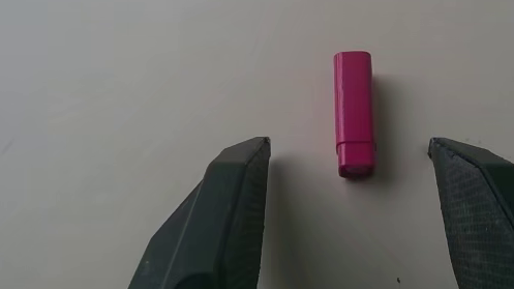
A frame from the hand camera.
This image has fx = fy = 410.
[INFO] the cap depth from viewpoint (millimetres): 98
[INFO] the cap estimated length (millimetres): 32
